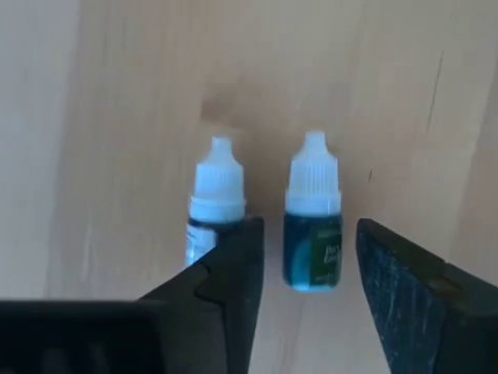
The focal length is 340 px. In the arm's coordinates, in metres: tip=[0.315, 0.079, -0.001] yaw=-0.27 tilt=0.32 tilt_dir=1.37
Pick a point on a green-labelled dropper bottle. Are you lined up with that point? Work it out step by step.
Green-labelled dropper bottle: at (311, 229)
Going straight down, the gripper lands at: (309, 245)
Offset right in the picture ≈ 0.000 m
Offset up in the picture ≈ 0.007 m
Picture right, in the arm's axes = (cos(yaw), sin(yaw)) = (cos(-0.27), sin(-0.27)) = (0.964, -0.267)
Picture up, in the arm's axes = (-sin(yaw), cos(yaw)) = (0.267, 0.964)
Move = offset right · picture right + offset up · picture up = 0.000 · (0.964, -0.267) + 0.007 · (0.267, 0.964) = (0.002, 0.007) m
Target = tip + move = (0.315, 0.079) + (0.002, 0.007) = (0.317, 0.086) m
Distance to move = √(0.002² + 0.007²) = 0.007 m
Lined up (within 0.02 m)? 0.007 < 0.02, so yes
